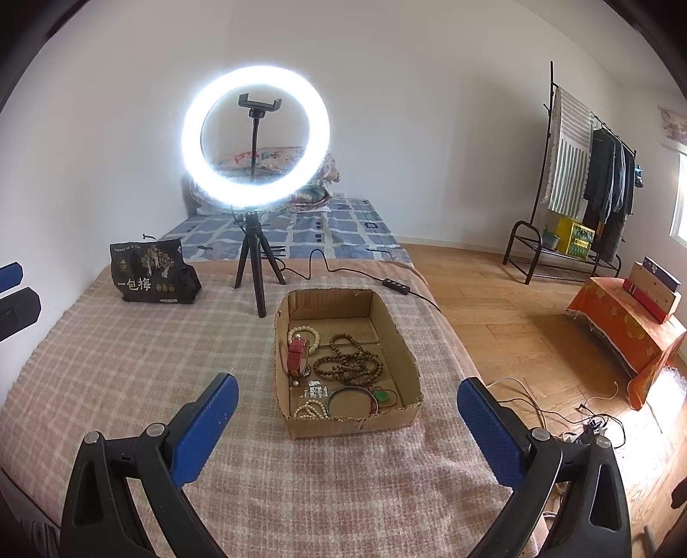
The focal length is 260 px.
<question>camera to the shallow cardboard box located at (399, 339) distance pls
In mm, please. Roughly is fine.</question>
<answer>about 382 millimetres</answer>
<question>Checking: how far is the plaid blanket located at (129, 365) from my camera right now, in mm? Roughly is fine.</question>
<answer>about 341 millimetres</answer>
<question>Need depth of the point at (393, 168) from the camera. In mm, please. Roughly is fine.</question>
<answer>about 1609 millimetres</answer>
<question>Q: distance between the green pendant located at (384, 397) and the tripod located at (255, 274), in mm? Roughly is fine.</question>
<answer>about 336 millimetres</answer>
